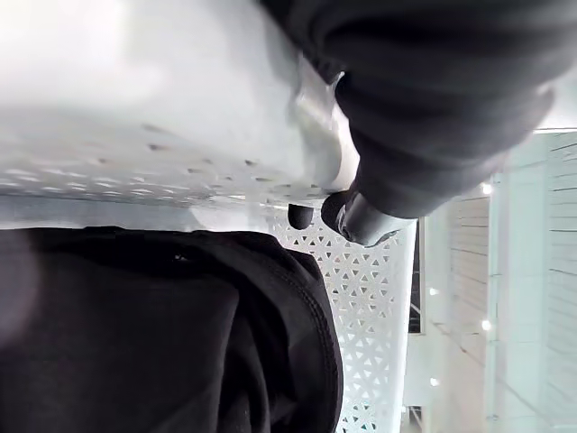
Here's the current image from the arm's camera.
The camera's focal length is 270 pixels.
<question>Checking: how far is the black cloth at column 161, row 334 from the spot at column 323, row 231, in inches? No need to be exact. Don't use digits. Don't guess: give 'unknown' if it isn't shown.</question>
<answer>seven inches</answer>
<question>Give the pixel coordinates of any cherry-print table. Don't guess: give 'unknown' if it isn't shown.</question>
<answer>unknown</answer>
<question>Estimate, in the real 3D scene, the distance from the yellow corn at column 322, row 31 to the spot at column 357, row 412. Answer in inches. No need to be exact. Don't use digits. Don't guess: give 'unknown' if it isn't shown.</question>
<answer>unknown</answer>
<question>Does the spot at column 316, row 368 or the spot at column 93, row 273 sit farther from the camera?</question>
<answer>the spot at column 316, row 368</answer>
